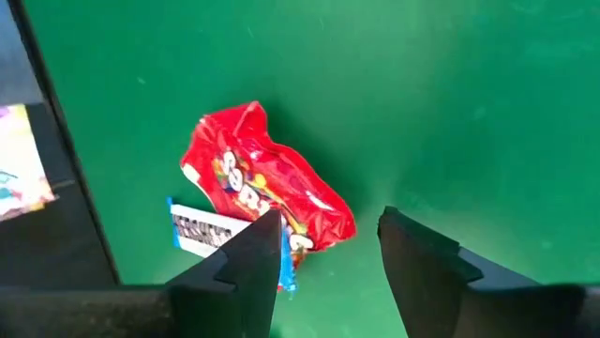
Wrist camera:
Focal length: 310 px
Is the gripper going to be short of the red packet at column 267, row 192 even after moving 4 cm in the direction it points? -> No
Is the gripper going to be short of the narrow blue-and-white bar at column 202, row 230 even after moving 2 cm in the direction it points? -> Yes
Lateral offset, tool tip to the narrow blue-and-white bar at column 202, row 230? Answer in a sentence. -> Centering the tool tip on the narrow blue-and-white bar at column 202, row 230 calls for a sideways translation of 6.7 cm left.
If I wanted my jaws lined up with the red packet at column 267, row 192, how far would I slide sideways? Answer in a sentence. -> The left-right offset of the red packet at column 267, row 192 with respect to the end effector is 2.6 cm left.
